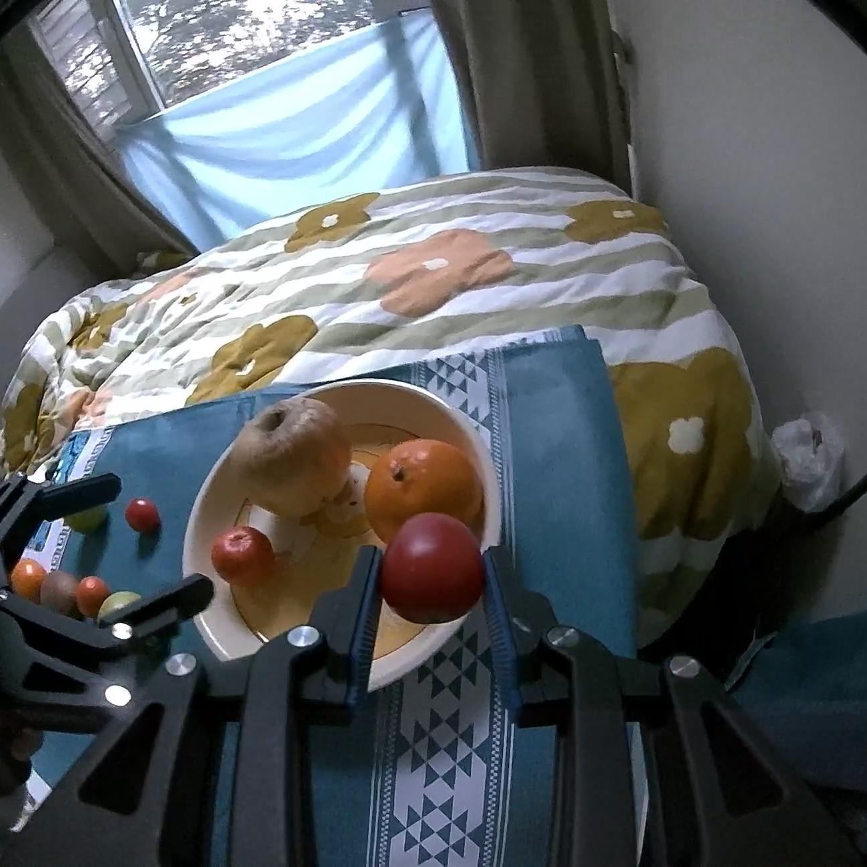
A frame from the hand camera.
[request] what depth is the bowl at
(A) 27.5 centimetres
(B) 58.9 centimetres
(C) 12.8 centimetres
(D) 126.1 centimetres
[reply] (A) 27.5 centimetres
[request] will need to grip the red tomato seen at 433,564, how wide is it
(A) 2.8 centimetres
(B) 12.3 centimetres
(C) 5.8 centimetres
(D) 1.3 centimetres
[reply] (A) 2.8 centimetres
[request] Which one's nearer, the red tomato seen at 433,564 or the orange seen at 418,477?
(A) the orange
(B) the red tomato
[reply] (B) the red tomato
[request] Find the distance between the red tomato seen at 433,564 and the orange seen at 418,477.
(A) 25.4 centimetres
(B) 15.2 centimetres
(C) 5.5 centimetres
(D) 9.1 centimetres
[reply] (D) 9.1 centimetres
[request] Could you estimate how far the red fruit seen at 144,519 is from the camera?
(A) 76.1 centimetres
(B) 45.9 centimetres
(C) 27.7 centimetres
[reply] (C) 27.7 centimetres
